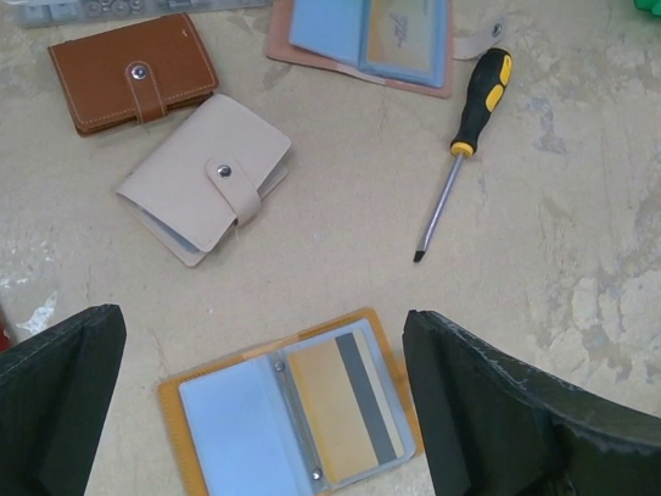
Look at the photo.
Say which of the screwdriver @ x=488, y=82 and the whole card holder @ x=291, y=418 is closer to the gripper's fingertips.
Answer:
the whole card holder
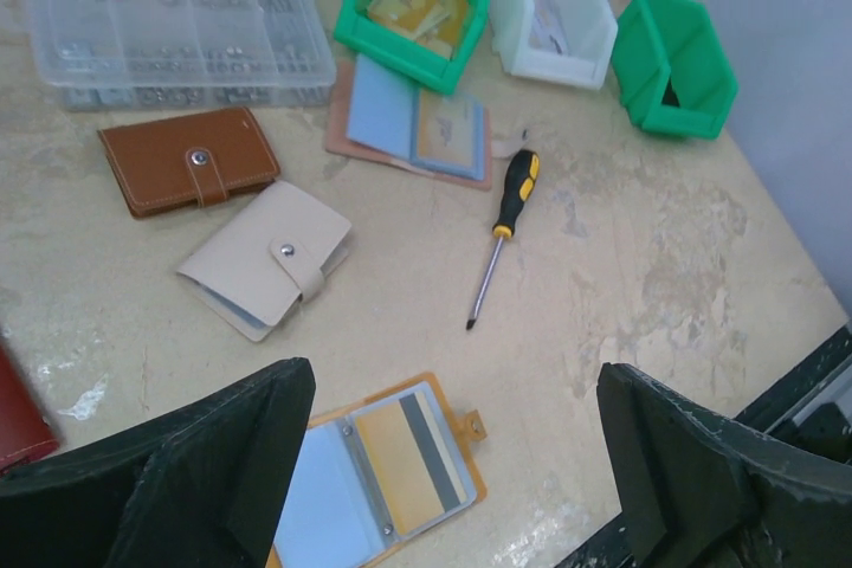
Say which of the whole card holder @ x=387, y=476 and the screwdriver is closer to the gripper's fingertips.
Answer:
the whole card holder
